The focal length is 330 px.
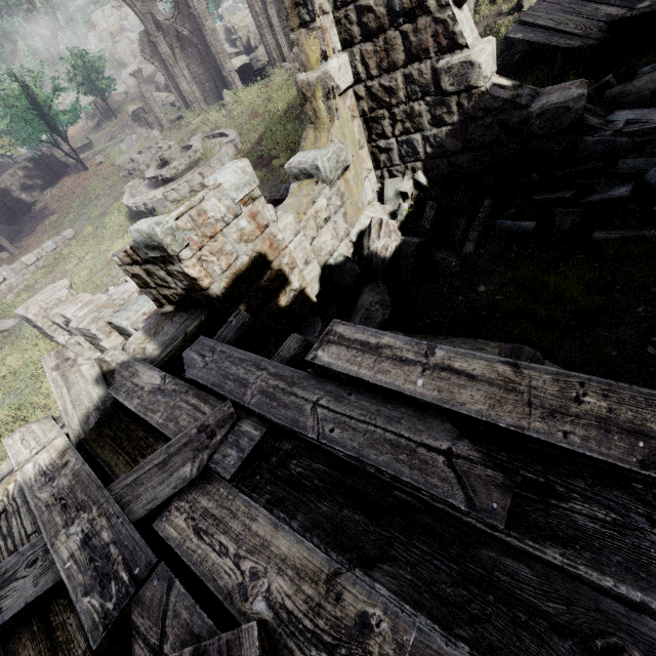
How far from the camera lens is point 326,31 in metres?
4.86

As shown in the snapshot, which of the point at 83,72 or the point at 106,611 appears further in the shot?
the point at 83,72

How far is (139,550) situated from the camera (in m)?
1.61

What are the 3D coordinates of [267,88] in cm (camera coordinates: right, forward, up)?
(-348, 1873, 1367)

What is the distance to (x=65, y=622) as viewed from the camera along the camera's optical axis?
1607 millimetres

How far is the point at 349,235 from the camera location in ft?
19.5

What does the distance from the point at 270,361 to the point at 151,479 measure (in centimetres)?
101

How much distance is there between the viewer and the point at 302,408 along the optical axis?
196 cm

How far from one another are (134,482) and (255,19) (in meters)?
26.2

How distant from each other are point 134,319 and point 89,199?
2141 centimetres

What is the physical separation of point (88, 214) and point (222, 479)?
2371 cm

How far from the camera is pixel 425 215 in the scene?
5.87m

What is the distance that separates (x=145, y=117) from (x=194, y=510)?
32756 millimetres

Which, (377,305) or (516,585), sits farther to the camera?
(377,305)

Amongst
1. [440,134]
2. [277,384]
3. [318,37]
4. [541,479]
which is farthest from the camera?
[440,134]

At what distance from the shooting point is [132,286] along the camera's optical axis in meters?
8.00

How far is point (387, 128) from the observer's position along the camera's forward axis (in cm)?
579

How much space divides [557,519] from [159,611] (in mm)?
1627

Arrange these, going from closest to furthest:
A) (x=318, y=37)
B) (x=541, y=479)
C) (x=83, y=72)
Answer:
(x=541, y=479)
(x=318, y=37)
(x=83, y=72)

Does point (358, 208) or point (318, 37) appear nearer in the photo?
point (318, 37)

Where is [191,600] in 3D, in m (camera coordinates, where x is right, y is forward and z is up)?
(-0.56, 1.35, -1.12)

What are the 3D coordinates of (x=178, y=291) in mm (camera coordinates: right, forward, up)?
(-1614, 3549, 394)

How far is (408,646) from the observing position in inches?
43.7
